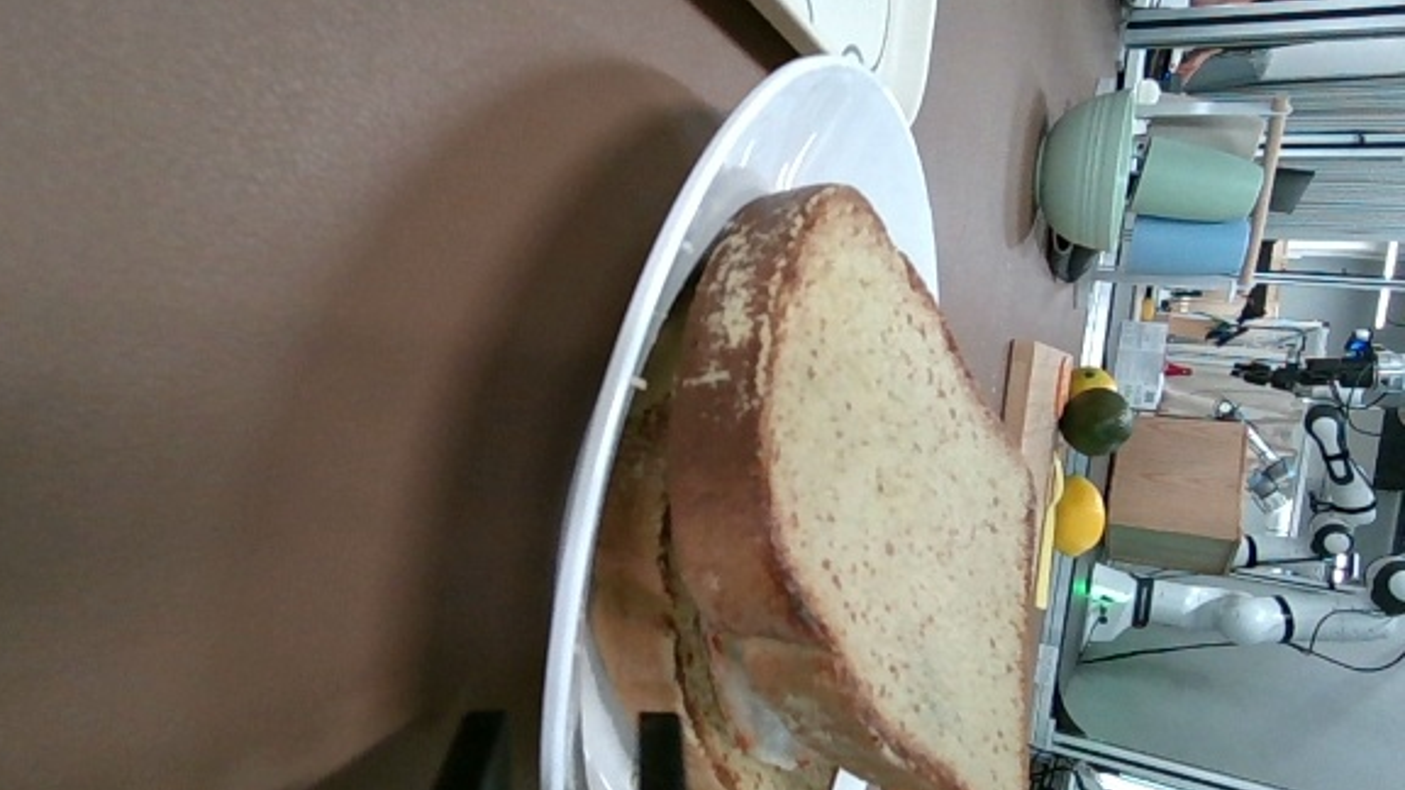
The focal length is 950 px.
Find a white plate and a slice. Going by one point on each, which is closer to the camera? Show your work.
White plate: at (823, 120), depth: about 20.6 cm
Slice: at (850, 491), depth: about 16.9 cm
Compare the depths: 16.9 < 20.6
Answer: slice
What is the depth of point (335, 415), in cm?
13.1
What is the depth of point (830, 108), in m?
0.20
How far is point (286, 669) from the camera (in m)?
0.13
